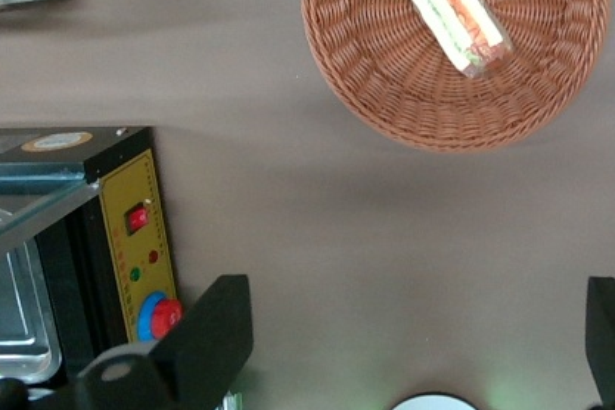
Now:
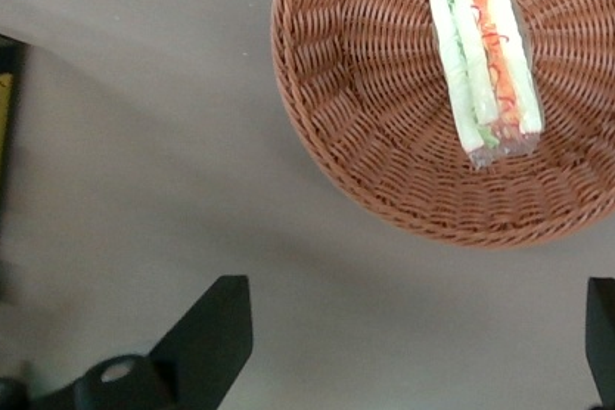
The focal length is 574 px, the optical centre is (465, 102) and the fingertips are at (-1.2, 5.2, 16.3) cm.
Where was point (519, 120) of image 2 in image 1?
[487, 39]
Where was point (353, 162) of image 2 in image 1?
[397, 119]
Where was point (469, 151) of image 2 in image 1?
[463, 70]
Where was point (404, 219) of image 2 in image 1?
[445, 143]
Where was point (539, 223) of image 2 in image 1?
[536, 112]
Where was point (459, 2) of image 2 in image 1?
out of view
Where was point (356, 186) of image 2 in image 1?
[404, 133]
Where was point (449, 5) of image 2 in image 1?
out of view
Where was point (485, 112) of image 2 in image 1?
[464, 43]
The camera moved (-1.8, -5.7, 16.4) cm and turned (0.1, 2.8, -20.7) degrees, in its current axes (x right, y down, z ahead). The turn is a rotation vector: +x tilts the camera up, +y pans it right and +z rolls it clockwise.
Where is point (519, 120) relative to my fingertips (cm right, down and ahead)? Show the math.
Match in image 1: (487, 39)
Lens distortion: small
With the camera's turn undone = (487, 39) rotated by (-0.1, -2.8, 20.7) degrees = (480, 47)
Parallax in y = 47 − 120 = -73 px
Pixels from centre = 47 − 102 = -55 px
Depth = (focal length × move down − pixels from centre × move ahead) ÷ parallax = (574 × (-5.7) − (-55) × 16.4) ÷ (-73) = (-3271.8 − (-902)) ÷ (-73) = -2369.8 ÷ (-73) = 32.5 cm
Right of the camera = (x − centre x) × depth ÷ focal length = (519 − 465) × 32.5 ÷ 574 = 3.1 cm
Down from the camera = (y − centre y) × depth ÷ focal length = (120 − 102) × 32.5 ÷ 574 = 1.0 cm
From the fingertips = (right, down, depth) − fingertips = (3.1, 1.0, 32.5) − (-1.2, 5.2, 16.3) = (4.3, -4.2, 16.2) cm
Would closing now pinch that exact spot? no
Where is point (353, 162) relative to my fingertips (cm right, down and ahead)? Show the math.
Match in image 1: (397, 119)
Lens distortion: small
With the camera's turn undone = (397, 119) rotated by (-0.1, -2.8, 20.7) degrees = (367, 90)
Parallax in y = 90 − 162 = -72 px
Pixels from centre = 90 − 102 = -12 px
Depth = (focal length × move down − pixels from centre × move ahead) ÷ parallax = (574 × (-5.7) − (-12) × 16.4) ÷ (-72) = (-3271.8 − (-196.8)) ÷ (-72) = -3075 ÷ (-72) = 42.7 cm
Right of the camera = (x − centre x) × depth ÷ focal length = (353 − 465) × 42.7 ÷ 574 = -8.3 cm
Down from the camera = (y − centre y) × depth ÷ focal length = (162 − 102) × 42.7 ÷ 574 = 4.5 cm
From the fingertips = (right, down, depth) − fingertips = (-8.3, 4.5, 42.7) − (-1.2, 5.2, 16.3) = (-7.1, -0.7, 26.4) cm
Would closing now pinch that exact spot? no
